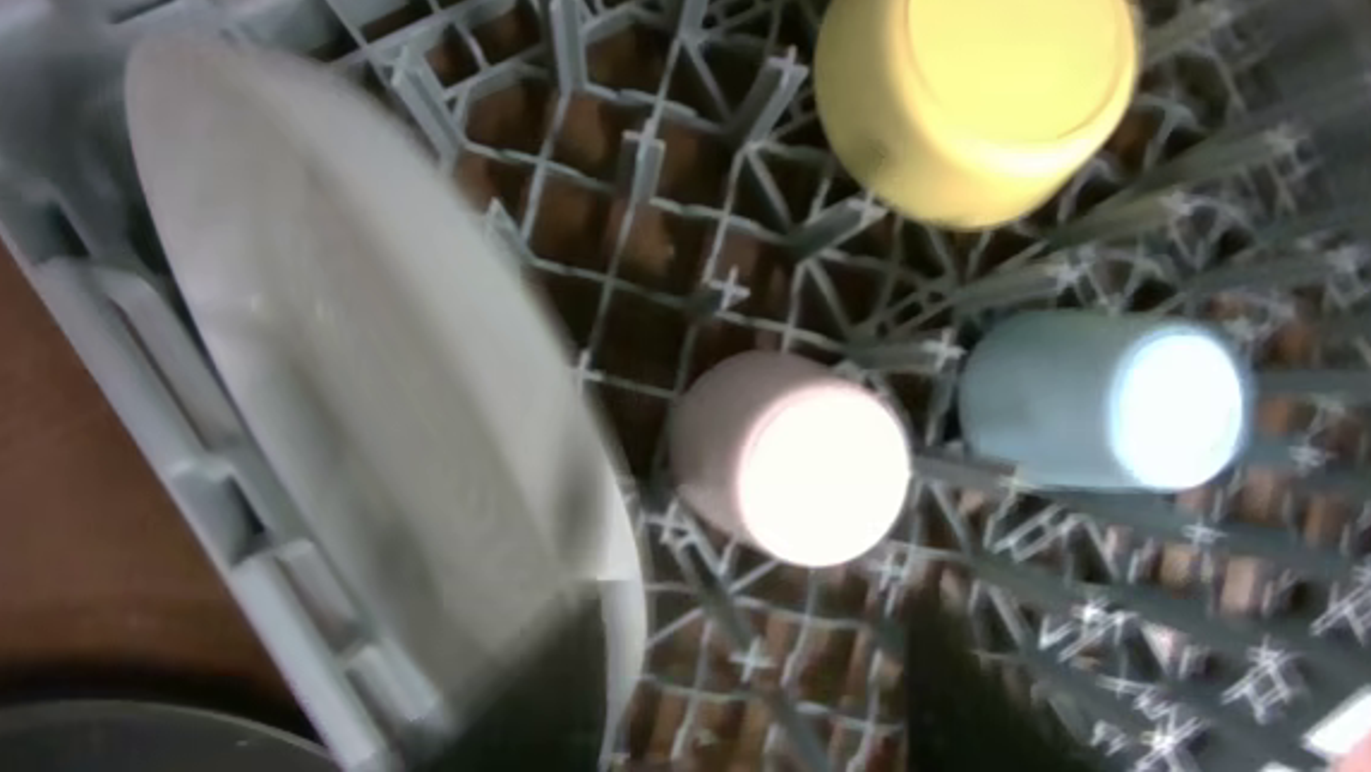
(1) Let's figure out how wide the blue cup is. I need it in cm. No need to be exact. Return JSON.
Solution: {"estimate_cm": 6}
(2) What is the distance between the blue cup at (1106, 401) and the yellow bowl at (979, 65), measured point to point in cm? No need to be exact. Return JSON.
Solution: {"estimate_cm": 12}
(3) Find the distance between the blue cup and the camera. I need it in cm. No need to be exact. Return JSON.
Solution: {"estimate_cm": 26}
